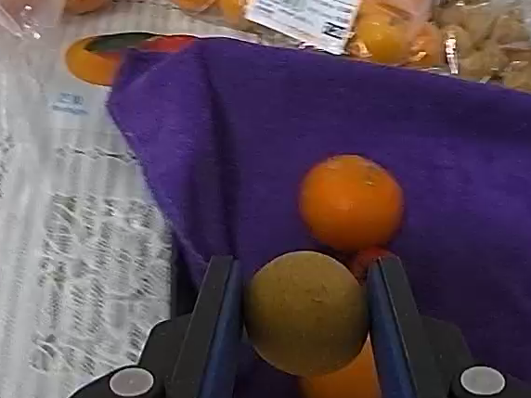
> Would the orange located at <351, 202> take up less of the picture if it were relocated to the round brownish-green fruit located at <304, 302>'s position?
no
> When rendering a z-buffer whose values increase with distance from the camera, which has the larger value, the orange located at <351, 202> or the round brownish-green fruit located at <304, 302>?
the orange
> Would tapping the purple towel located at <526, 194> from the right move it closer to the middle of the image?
yes
